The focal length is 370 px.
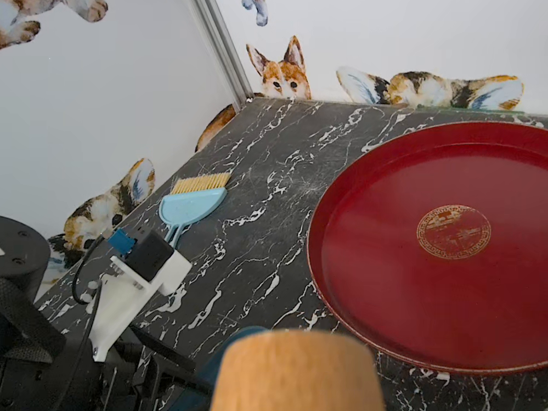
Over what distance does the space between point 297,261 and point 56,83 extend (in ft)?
1.55

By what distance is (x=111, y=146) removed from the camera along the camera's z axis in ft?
2.23

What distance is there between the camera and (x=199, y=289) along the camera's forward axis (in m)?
0.46

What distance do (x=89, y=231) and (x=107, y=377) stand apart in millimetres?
484

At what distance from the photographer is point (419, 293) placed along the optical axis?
339 mm

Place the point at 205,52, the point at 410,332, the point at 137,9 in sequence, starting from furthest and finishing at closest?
1. the point at 205,52
2. the point at 137,9
3. the point at 410,332

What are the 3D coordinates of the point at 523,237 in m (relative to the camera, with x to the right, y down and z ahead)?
(0.239, 0.029, 0.337)

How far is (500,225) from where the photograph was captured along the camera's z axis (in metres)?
0.36

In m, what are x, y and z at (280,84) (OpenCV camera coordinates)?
(0.016, -0.232, 0.769)

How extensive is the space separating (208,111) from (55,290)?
42.9 cm

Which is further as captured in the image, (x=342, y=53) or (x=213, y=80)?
(x=213, y=80)

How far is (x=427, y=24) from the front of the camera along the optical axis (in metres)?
0.51

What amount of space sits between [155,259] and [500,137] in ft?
1.32

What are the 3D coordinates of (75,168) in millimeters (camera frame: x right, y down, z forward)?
(-334, -57, 647)

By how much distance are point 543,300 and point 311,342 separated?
307 mm

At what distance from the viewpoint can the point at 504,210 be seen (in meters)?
0.37

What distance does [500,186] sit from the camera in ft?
1.28

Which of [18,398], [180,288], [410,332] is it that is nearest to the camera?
[18,398]

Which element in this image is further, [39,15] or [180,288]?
[39,15]

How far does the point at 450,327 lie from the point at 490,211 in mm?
136

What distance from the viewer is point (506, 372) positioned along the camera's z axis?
24.8 cm

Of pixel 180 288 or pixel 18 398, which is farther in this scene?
pixel 180 288

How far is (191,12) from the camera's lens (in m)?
0.74
